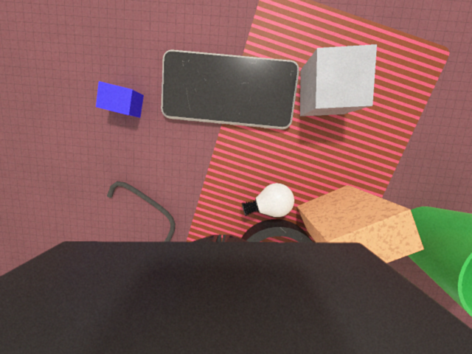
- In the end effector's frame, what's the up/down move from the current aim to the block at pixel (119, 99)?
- up 11.7 centimetres
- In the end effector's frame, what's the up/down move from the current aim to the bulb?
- up 1.3 centimetres
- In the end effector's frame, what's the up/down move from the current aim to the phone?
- up 13.0 centimetres
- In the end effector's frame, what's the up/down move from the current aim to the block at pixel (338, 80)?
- up 12.5 centimetres
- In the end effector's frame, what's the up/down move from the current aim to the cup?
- down 2.0 centimetres
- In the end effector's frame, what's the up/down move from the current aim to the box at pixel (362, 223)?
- up 1.0 centimetres
